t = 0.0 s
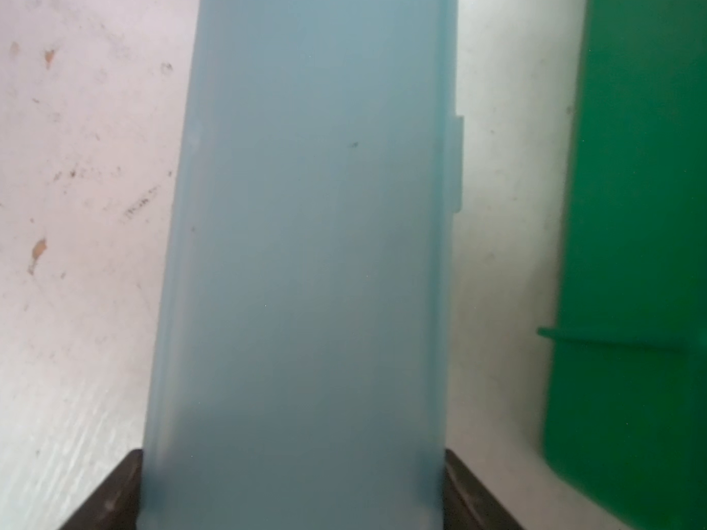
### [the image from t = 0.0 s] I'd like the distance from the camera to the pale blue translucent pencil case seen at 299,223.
10.4 centimetres

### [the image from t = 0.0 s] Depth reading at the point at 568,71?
13.1 centimetres

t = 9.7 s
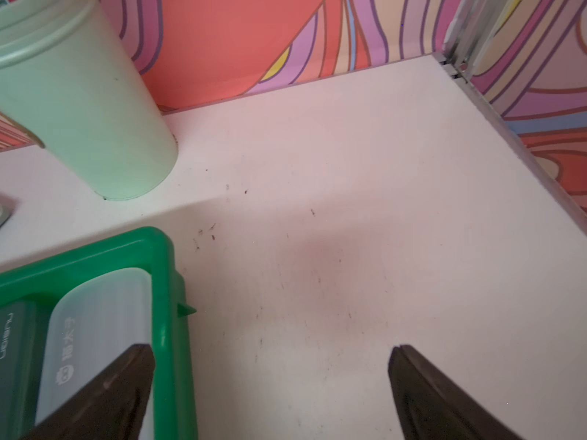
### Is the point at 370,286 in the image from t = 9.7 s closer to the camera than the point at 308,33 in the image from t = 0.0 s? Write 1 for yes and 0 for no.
0

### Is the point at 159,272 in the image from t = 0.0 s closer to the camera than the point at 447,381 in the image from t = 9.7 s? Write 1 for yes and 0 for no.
0

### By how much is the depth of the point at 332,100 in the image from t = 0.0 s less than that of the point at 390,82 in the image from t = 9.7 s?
23.0 centimetres

